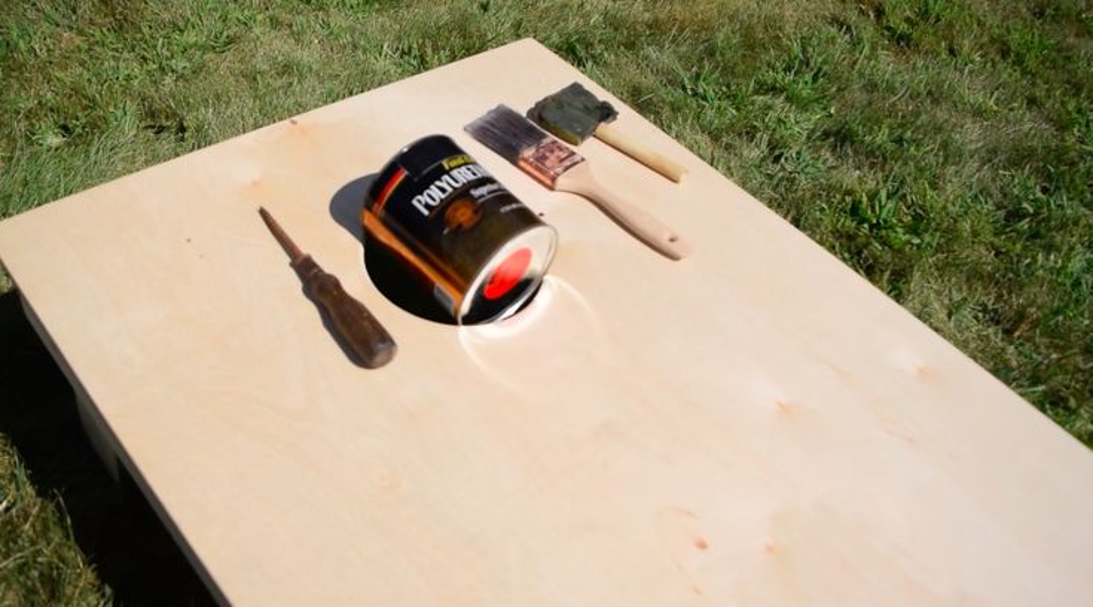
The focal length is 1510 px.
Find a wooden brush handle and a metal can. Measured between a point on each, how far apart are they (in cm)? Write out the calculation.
Wooden brush handle: at (623, 212), depth ≈ 128.5 cm
Metal can: at (458, 229), depth ≈ 113.7 cm
Gap in the image plane ≈ 13.4 cm
Depth gap = 128.5 - 113.7 = 14.8 cm
Total distance = √(gap in the image plane² + depth gap²) = √(13.4² + 14.8²) = 20.0 cm
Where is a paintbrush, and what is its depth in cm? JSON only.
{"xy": [568, 174], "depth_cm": 130.7}
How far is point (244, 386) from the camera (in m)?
1.126
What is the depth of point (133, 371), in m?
1.126
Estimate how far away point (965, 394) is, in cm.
120.5
